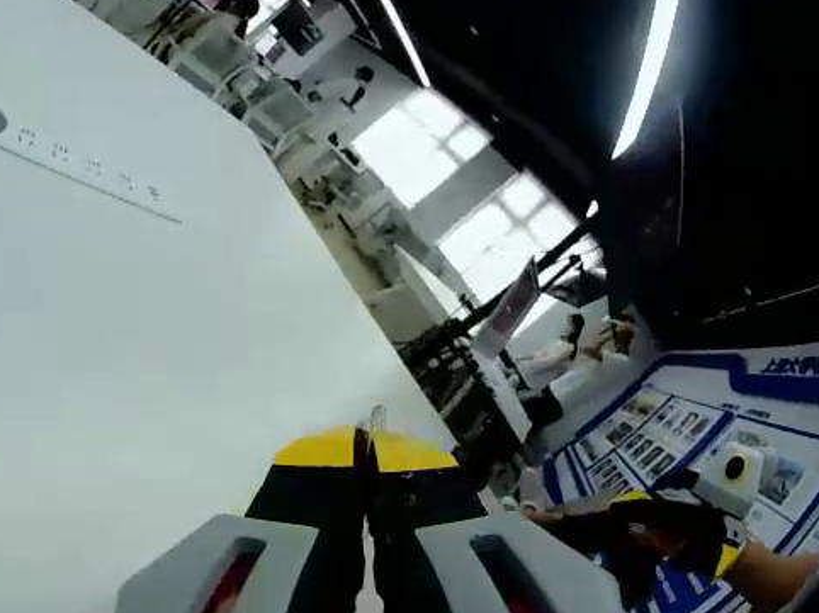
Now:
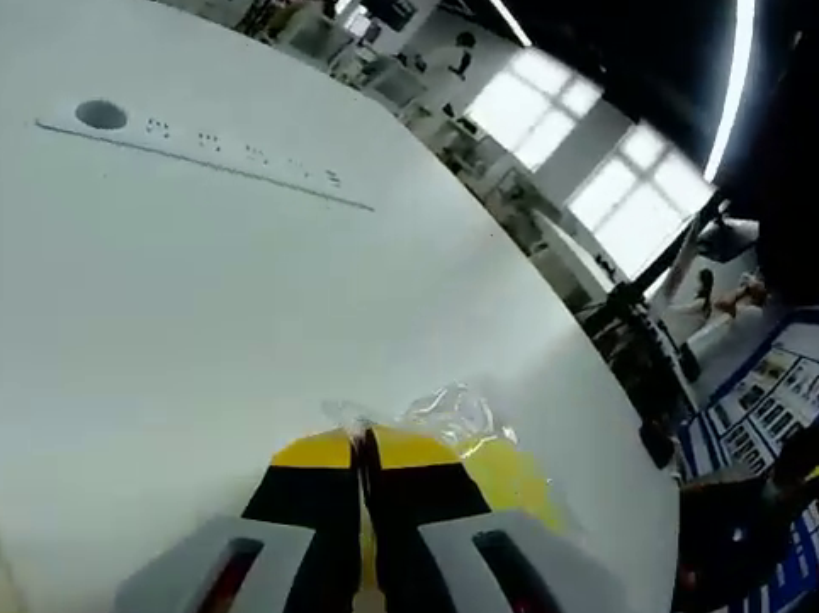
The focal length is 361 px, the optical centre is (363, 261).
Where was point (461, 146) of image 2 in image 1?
[340, 177]
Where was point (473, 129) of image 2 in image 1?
[355, 161]
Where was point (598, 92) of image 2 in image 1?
[487, 139]
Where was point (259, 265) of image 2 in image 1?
[69, 254]
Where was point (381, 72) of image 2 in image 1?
[270, 94]
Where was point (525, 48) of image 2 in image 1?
[423, 88]
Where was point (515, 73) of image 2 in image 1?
[407, 111]
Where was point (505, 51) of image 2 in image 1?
[402, 89]
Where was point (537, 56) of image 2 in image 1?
[433, 98]
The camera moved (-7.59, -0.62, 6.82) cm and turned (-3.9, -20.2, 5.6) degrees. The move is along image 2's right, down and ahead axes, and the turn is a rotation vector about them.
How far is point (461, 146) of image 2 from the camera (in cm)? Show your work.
In image 1: (340, 177)
Lens distortion: small
Without the rotation = (340, 177) rotated by (3.9, 20.2, -5.6) degrees = (461, 143)
Parallax in y = 143 - 146 = -3 px, too small to triangulate
Depth ≈ 449.5 cm
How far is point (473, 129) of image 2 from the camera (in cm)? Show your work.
In image 1: (355, 161)
Lens distortion: too large to triangulate
Depth ≈ 459.6 cm
